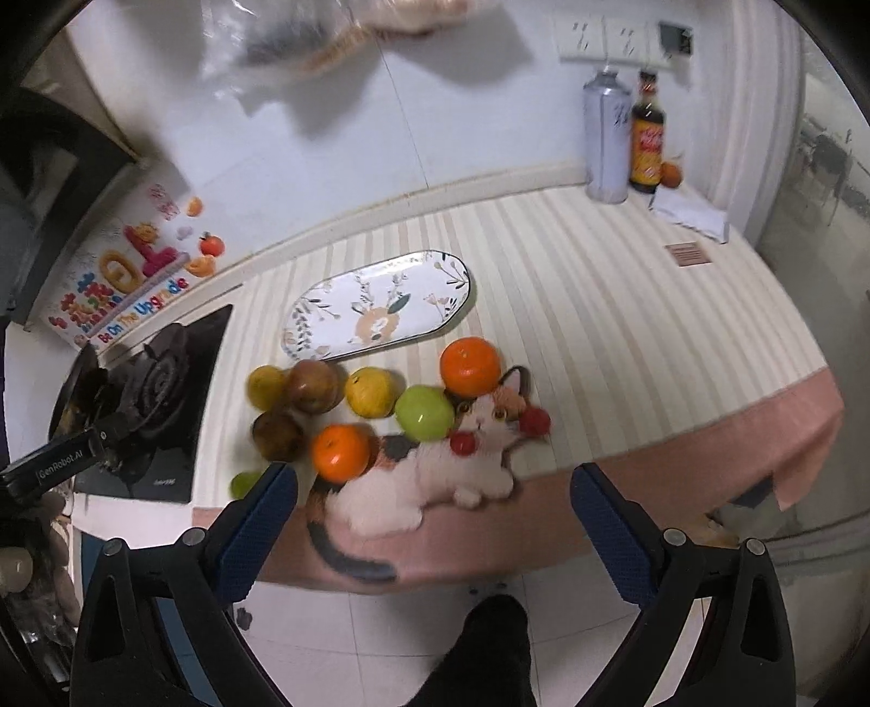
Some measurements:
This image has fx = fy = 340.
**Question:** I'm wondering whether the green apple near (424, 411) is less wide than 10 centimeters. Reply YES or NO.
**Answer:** YES.

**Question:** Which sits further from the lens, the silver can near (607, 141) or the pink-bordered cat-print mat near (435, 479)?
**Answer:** The silver can.

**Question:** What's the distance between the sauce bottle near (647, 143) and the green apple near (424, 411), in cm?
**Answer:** About 57.7 centimeters.

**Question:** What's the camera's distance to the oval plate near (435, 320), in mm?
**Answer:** About 425 millimeters.

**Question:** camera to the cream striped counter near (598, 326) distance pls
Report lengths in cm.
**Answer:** About 37.3 centimeters.

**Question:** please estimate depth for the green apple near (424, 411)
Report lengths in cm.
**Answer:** About 32.7 centimeters.

